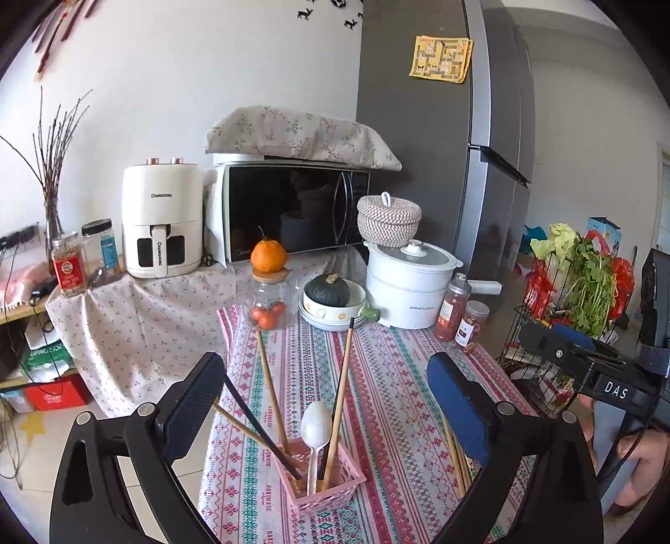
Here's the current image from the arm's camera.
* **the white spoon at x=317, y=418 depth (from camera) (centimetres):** 24
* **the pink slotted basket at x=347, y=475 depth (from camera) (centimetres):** 23
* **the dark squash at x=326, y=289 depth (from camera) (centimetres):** 59
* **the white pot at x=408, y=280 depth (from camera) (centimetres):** 56
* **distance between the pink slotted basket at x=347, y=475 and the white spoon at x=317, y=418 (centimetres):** 8
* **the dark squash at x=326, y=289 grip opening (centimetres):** 10
